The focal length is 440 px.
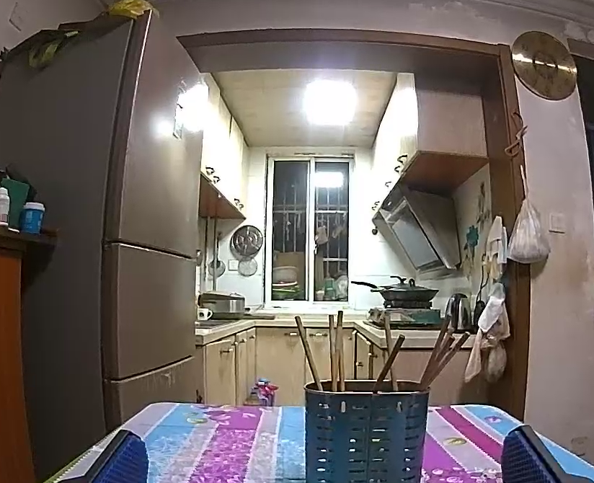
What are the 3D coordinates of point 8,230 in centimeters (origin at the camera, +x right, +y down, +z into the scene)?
(-67.4, -4.9, 88.3)

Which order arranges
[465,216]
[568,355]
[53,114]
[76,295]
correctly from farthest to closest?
[465,216], [568,355], [53,114], [76,295]

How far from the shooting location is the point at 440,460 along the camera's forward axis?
585mm

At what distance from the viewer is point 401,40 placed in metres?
1.79

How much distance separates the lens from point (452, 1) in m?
1.82

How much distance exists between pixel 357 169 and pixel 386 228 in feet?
2.23

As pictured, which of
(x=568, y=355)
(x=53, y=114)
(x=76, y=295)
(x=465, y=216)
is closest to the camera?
(x=76, y=295)

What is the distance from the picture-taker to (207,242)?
3792mm

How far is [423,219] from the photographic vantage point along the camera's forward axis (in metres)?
2.57

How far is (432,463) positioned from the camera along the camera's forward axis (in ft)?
1.88

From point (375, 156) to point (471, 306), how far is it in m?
1.74

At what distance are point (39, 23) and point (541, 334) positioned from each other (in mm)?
2392

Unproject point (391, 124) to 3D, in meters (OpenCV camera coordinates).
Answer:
(0.593, -0.760, 2.740)

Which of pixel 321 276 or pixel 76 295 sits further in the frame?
pixel 321 276

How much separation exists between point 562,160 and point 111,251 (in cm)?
178.7

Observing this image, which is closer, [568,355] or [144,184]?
[144,184]

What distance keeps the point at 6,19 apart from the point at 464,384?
7.950 feet

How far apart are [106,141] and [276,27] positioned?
108.3 cm

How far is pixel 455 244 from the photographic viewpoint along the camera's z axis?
100.11 inches

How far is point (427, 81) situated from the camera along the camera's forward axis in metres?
2.05

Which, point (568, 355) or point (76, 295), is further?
point (568, 355)

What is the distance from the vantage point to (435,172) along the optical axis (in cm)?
232.8

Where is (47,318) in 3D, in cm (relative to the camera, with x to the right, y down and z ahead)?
(-68.2, 18.8, 105.9)
